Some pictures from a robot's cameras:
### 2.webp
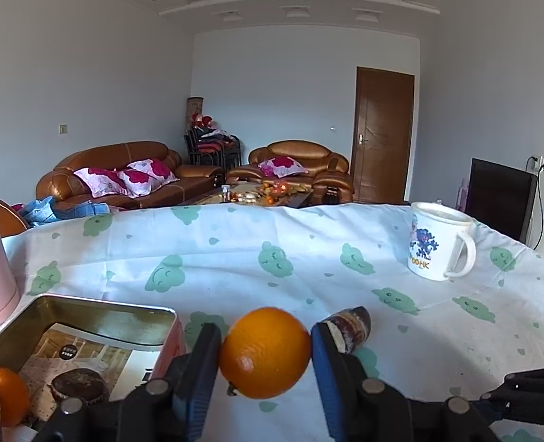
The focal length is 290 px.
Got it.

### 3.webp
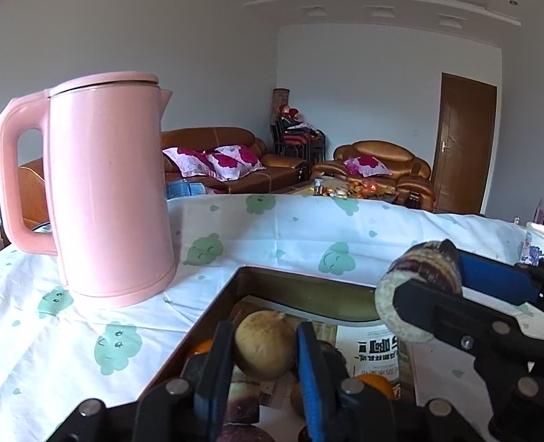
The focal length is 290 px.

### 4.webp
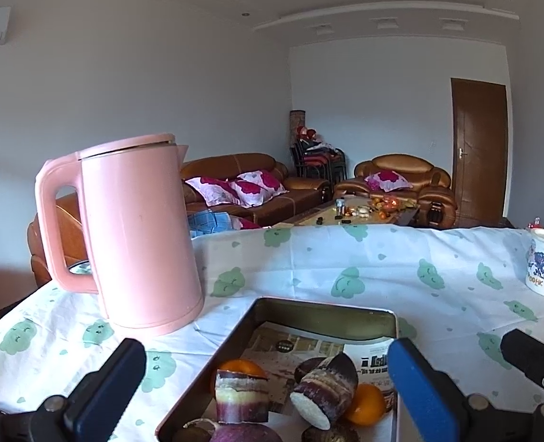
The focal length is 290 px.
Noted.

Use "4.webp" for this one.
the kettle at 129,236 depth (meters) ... 0.29
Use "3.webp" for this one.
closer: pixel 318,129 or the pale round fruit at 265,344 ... pale round fruit at 265,344
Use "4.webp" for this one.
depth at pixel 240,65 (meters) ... 3.55
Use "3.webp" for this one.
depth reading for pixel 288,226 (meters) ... 0.41
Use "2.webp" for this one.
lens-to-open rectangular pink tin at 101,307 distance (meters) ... 0.21
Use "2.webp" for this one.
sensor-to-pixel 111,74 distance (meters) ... 2.68
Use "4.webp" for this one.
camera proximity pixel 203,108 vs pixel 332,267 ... pixel 332,267
